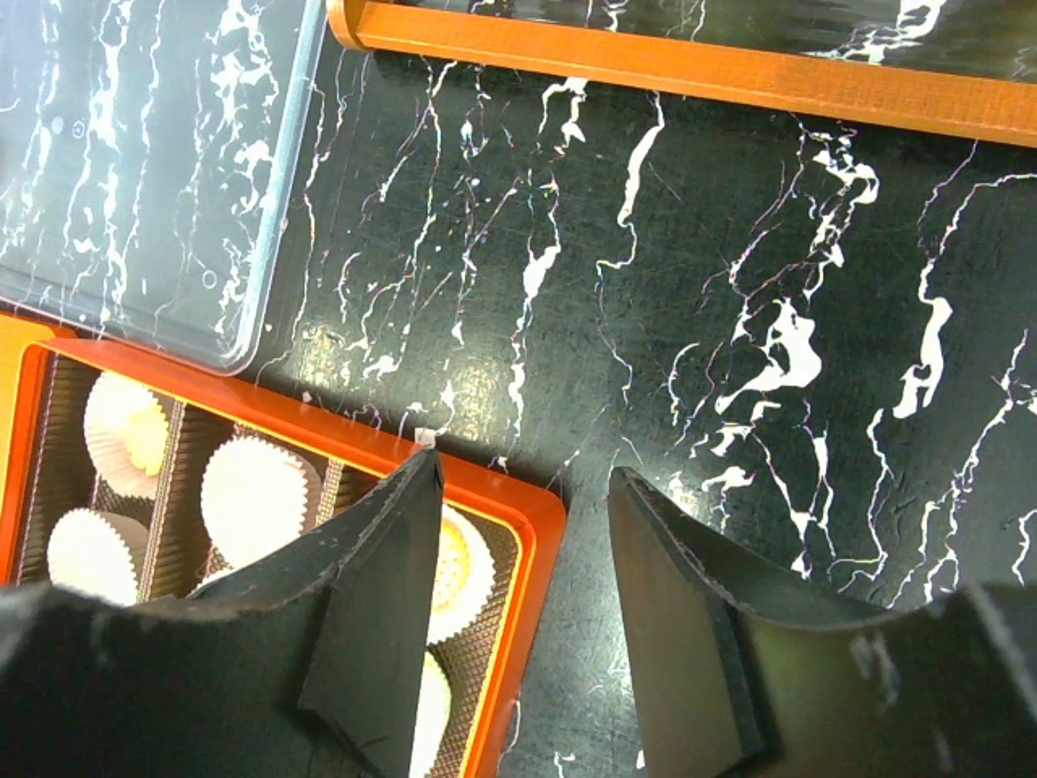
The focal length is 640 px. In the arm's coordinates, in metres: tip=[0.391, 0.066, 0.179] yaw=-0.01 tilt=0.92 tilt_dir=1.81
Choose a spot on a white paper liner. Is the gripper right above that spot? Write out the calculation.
White paper liner: at (261, 490)
Spot straight below the gripper: (631, 438)
Gap right in the image ≈ -0.192 m
Gap up in the image ≈ -0.027 m
Image right, in the arm's axes = (cos(yaw), sin(yaw)) = (cos(-0.01), sin(-0.01)) = (1.000, -0.010)
Image up, in the arm's axes = (-sin(yaw), cos(yaw)) = (0.010, 1.000)
Move = gap right × image right + gap up × image up = -0.192 × (1.000, -0.010) + (-0.027) × (0.010, 1.000) = (-0.192, -0.025) m
Goal = tip + move = (0.391, 0.066) + (-0.192, -0.025) = (0.199, 0.041) m
Distance to move = √((-0.192)² + (-0.025)²) = 0.194 m
Lined up (within 0.02 m)? 0.194 ≥ 0.02, so no
